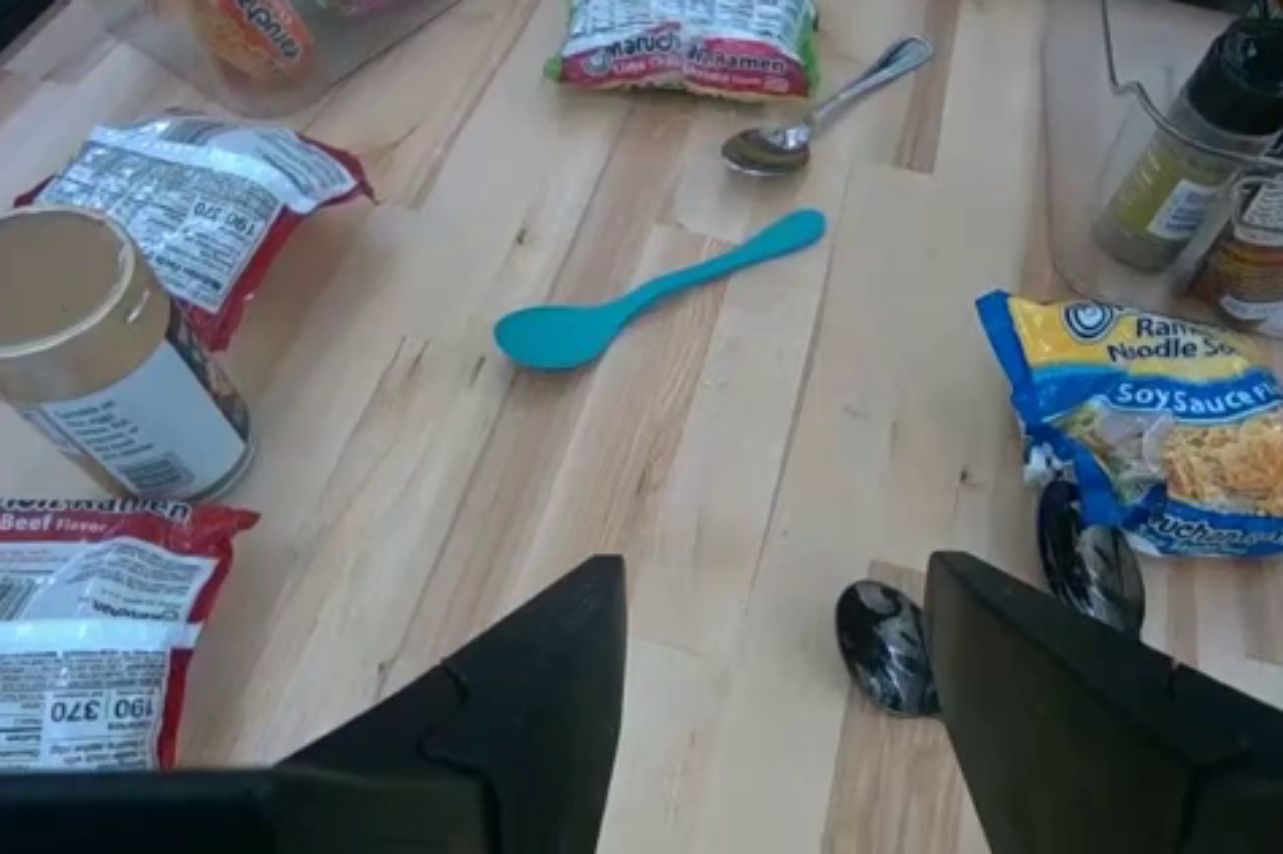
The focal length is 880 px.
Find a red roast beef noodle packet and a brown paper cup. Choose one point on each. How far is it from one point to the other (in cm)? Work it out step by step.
Red roast beef noodle packet: at (4, 620), depth ≈ 27.1 cm
Brown paper cup: at (82, 352), depth ≈ 25.3 cm
Gap across the image ≈ 9.0 cm
Depth gap = 27.1 − 25.3 = 1.8 cm
Distance = √(gap across the image² + depth gap²) = √(9.0² + 1.8²) = 9.2 cm
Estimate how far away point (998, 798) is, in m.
0.087
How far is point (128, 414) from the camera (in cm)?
27.8
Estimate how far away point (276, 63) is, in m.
0.435
